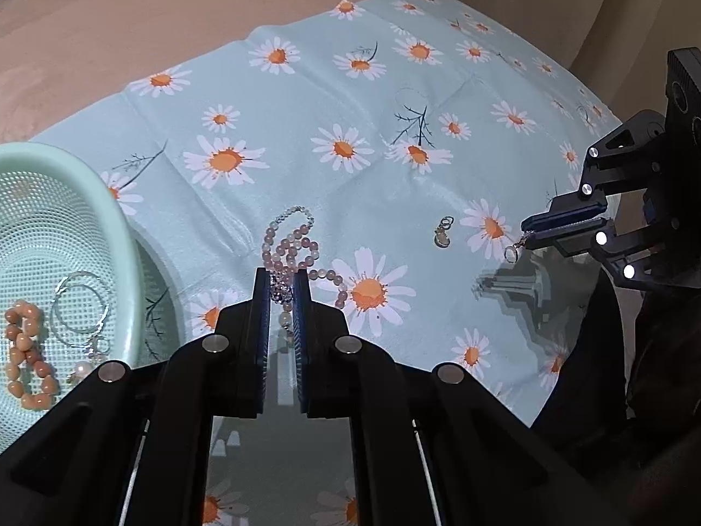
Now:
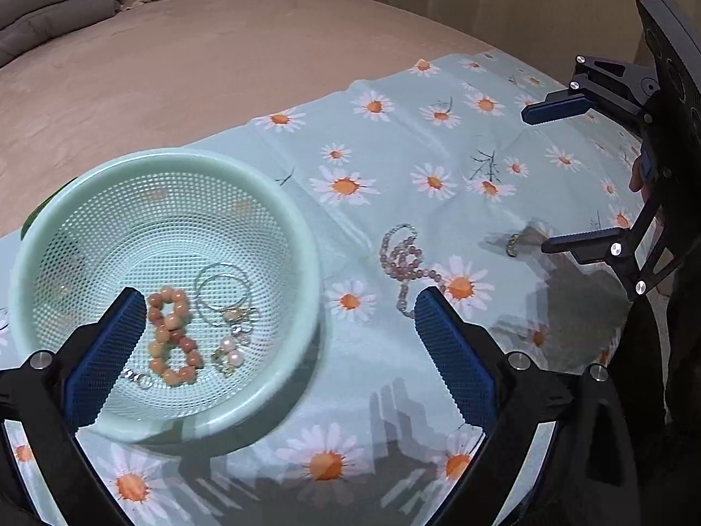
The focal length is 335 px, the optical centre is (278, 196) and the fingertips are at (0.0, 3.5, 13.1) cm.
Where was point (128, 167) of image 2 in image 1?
out of view
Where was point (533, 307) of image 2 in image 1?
[465, 316]
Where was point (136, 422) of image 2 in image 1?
out of view
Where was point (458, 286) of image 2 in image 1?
[365, 290]
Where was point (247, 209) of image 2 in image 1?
[84, 209]
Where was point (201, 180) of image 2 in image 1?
[37, 178]
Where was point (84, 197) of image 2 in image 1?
out of view
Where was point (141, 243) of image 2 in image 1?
[7, 247]
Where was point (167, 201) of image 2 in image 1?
[29, 198]
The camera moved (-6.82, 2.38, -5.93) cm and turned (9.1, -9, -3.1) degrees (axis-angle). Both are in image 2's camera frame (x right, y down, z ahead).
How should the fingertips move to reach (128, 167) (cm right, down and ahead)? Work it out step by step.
In image 1: out of view, so can't triangulate
Depth ≈ 24.5 cm
Right of the camera ≈ -11.9 cm
Down from the camera ≈ -2.3 cm
From the fingertips = (right, down, depth) - fingertips = (-11.9, -2.3, 24.5) - (0.0, 3.5, 13.1) = (-11.9, -5.8, 11.4) cm
Would the fingertips close on that exact spot? no
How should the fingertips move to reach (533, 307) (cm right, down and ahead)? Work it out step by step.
In image 1: (465, 316)
Lens distortion: too large to triangulate
Depth ≈ 22.2 cm
Right of the camera ≈ 22.7 cm
Down from the camera ≈ 9.9 cm
From the fingertips = (right, down, depth) - fingertips = (22.7, 9.9, 22.2) - (0.0, 3.5, 13.1) = (22.7, 6.4, 9.1) cm
Would the fingertips close on that exact spot? no
